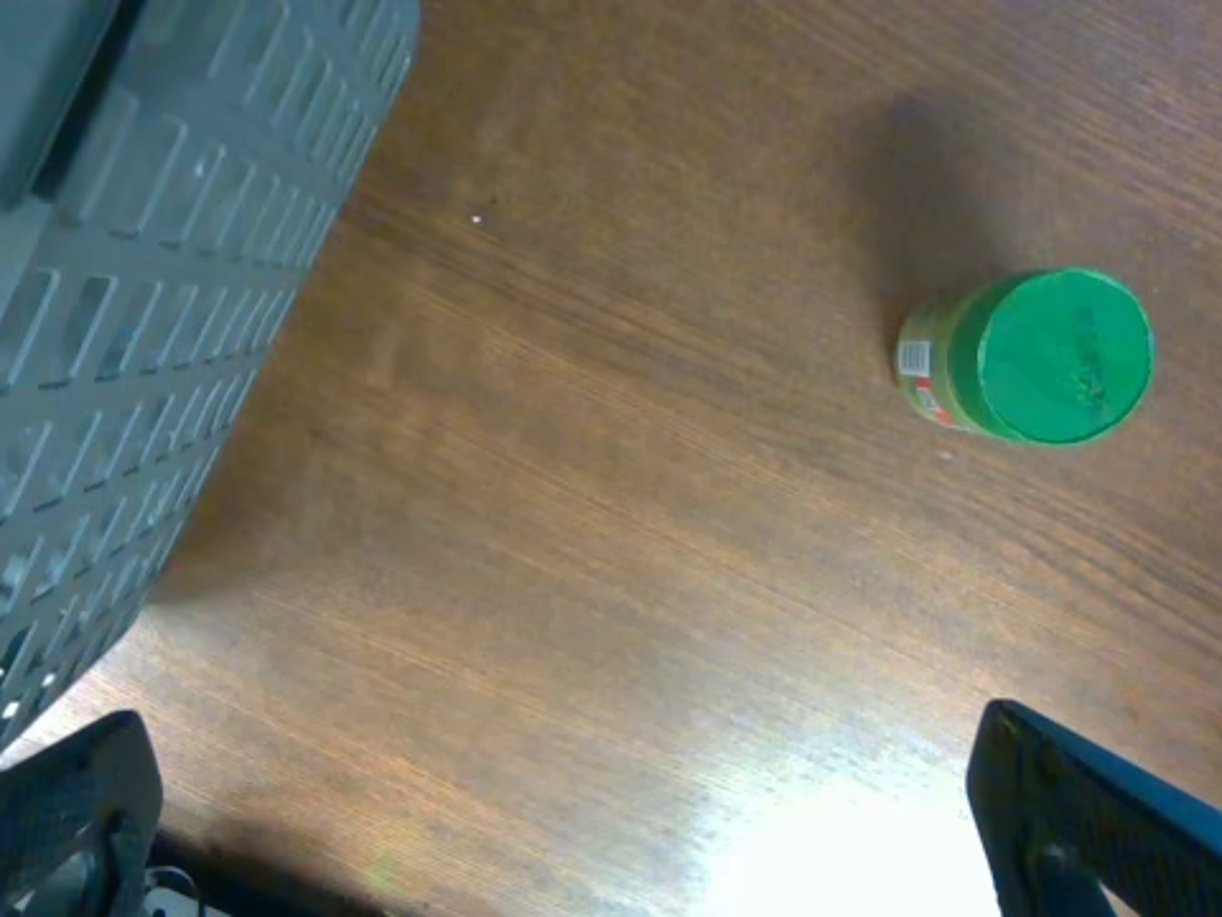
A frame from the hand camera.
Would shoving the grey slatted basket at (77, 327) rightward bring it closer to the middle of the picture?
yes

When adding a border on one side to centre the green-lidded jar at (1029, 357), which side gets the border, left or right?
right

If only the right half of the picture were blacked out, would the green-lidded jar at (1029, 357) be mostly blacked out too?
yes

